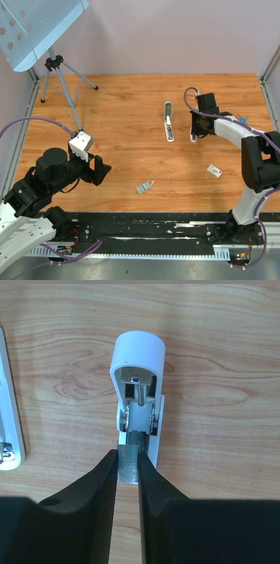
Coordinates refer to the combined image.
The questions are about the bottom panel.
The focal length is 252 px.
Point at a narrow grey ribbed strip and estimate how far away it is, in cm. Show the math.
Pixel: (128, 466)
Opposite edges: (127, 482), (128, 444)
Span in pixels = √((128 − 127)² + (482 − 444)²) = 38 px
Real span ≈ 2.3 cm
Distance = focal length × real span / span in pixels = 252 × 2.3 / 38 = 15.3 cm
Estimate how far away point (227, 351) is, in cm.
15.7
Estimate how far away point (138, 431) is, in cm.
15.5
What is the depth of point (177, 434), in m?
0.174
